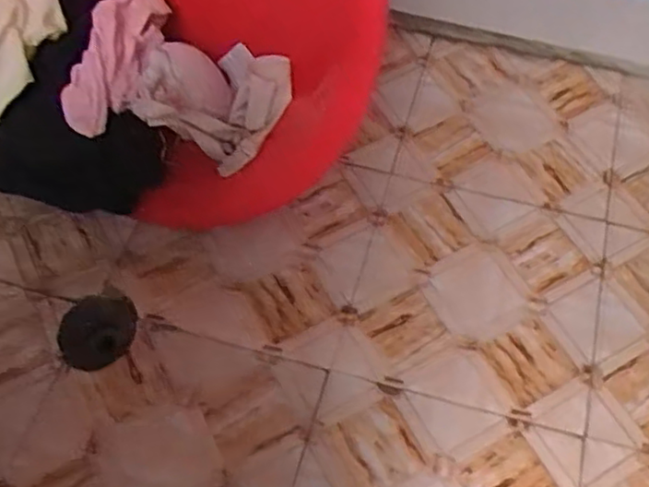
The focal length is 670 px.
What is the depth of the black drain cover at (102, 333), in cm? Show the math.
Edge pixels: (57, 333), (135, 333)
True span ≈ 9.4 cm
Apparent span = 135 - 57 = 78 px
Depth = focal length × true span / apparent span = 670 × 9.4 / 78 = 80.7 cm
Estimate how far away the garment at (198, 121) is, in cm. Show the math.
Edge pixels: (150, 51), (272, 130)
True span ≈ 17.7 cm
Apparent span = √((272 - 150)² + (130 - 51)²) = 145 px
Depth = focal length × true span / apparent span = 670 × 17.7 / 145 = 81.8 cm
